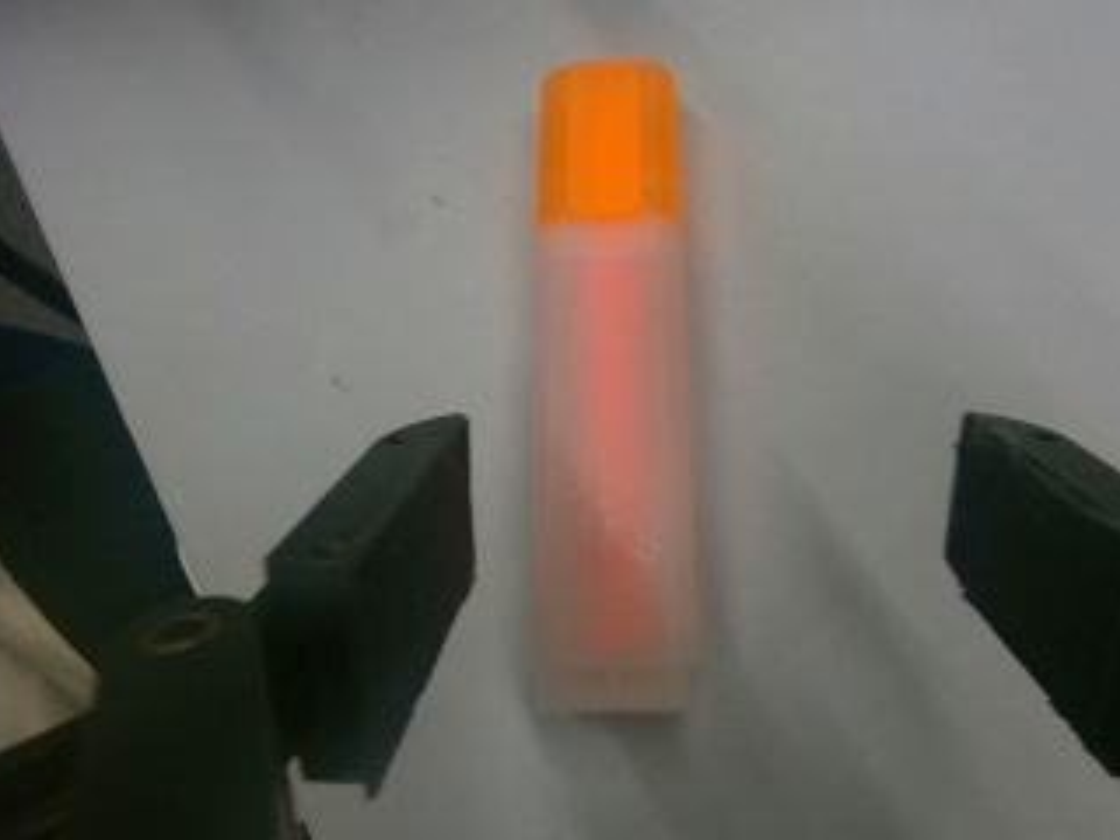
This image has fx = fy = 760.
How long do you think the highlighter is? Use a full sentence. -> Judging from the image, the highlighter is about 11.6cm long.
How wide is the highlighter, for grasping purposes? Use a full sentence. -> Side to side, the width of the highlighter is about 2.7cm.
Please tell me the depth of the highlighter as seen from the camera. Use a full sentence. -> Seen from the camera, the highlighter lies at a depth of 12.5cm.
